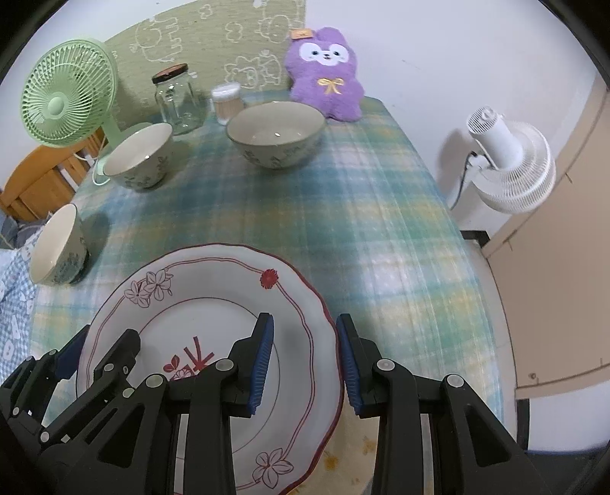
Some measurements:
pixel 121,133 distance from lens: 34.2 cm
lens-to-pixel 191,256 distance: 15.2 cm
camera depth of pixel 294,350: 11.6 cm
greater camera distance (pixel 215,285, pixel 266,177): Pixel 266,177
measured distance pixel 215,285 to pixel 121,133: 49.4 cm
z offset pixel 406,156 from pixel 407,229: 6.9 cm
